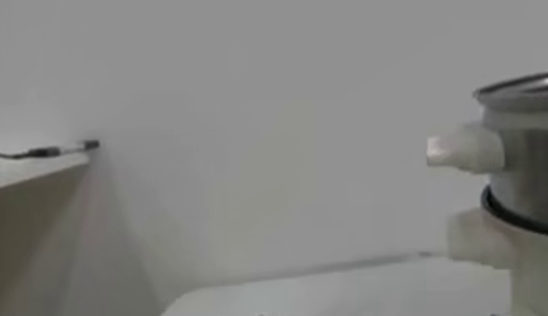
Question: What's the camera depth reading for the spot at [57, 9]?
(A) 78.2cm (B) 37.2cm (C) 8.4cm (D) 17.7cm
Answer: (A)

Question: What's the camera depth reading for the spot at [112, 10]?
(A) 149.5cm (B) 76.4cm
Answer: (B)

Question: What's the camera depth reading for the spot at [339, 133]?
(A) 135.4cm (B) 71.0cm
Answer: (B)

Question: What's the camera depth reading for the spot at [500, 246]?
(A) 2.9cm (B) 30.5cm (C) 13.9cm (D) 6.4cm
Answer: (B)

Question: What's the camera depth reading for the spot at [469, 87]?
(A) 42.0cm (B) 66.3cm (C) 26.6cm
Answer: (B)

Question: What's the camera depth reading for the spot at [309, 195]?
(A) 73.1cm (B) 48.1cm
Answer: (A)

